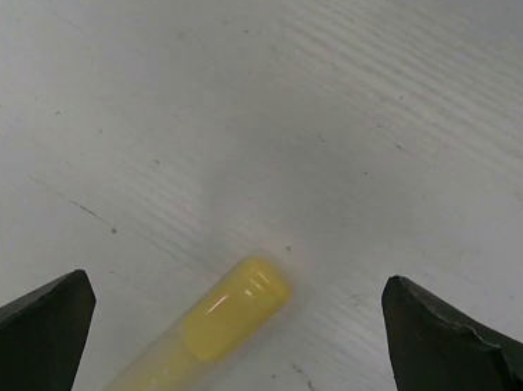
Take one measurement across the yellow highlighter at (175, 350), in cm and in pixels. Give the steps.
Actual size ≈ 2.4 cm
Edge pixels: (161, 335), (201, 378)
Size in pixels = √((201 − 161)² + (378 − 335)²) = 59 px
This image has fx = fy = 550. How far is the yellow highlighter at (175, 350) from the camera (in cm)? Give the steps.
Depth = focal length × actual size / size in pixels = 550 × 2.4 / 59 = 22.4 cm
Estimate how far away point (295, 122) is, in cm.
21.1
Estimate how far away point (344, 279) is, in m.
0.222
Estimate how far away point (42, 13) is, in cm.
21.3
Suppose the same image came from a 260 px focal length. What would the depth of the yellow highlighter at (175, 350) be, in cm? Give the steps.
Depth = focal length × actual size / size in pixels = 260 × 2.4 / 59 = 10.6 cm
